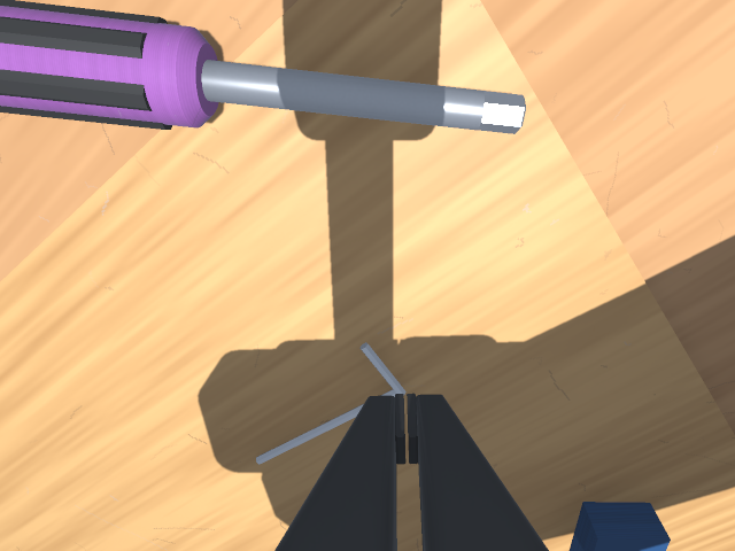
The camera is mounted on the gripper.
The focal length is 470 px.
Prompt: Up or down from the gripper's aim in the wrist cam: how far to the screwdriver @ (148, 72)?
Response: up 0.082 metres

Prompt: Say whether the screwdriver @ (148, 72) is left of the gripper. True or false?
Response: true

Prompt: Tell me how much farther the gripper must advance to line up with the hex key @ (342, 417).
Response: 0.030 metres

Prompt: What is the current distance between the fingertips and the spot at pixel (206, 114)?
Response: 0.089 metres

Prompt: Which is closer, the spot at pixel (17, 398) or the spot at pixel (124, 167), to the gripper fingertips?
Response: the spot at pixel (124, 167)

